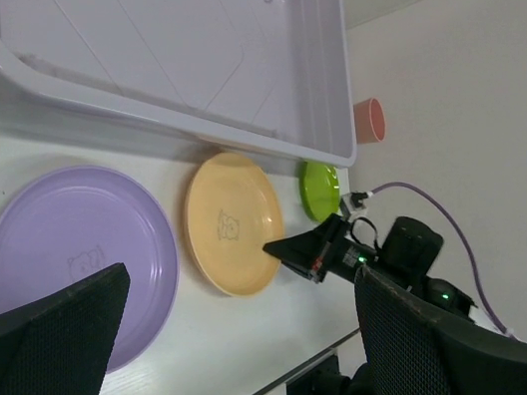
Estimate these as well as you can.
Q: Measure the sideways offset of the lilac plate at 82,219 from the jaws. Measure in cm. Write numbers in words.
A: left: sixteen centimetres
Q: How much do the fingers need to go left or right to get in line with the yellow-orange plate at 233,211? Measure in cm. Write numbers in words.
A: left: three centimetres
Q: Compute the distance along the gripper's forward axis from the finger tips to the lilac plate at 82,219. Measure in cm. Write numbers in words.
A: seventeen centimetres
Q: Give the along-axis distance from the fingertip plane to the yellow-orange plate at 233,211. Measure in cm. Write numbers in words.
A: thirty centimetres
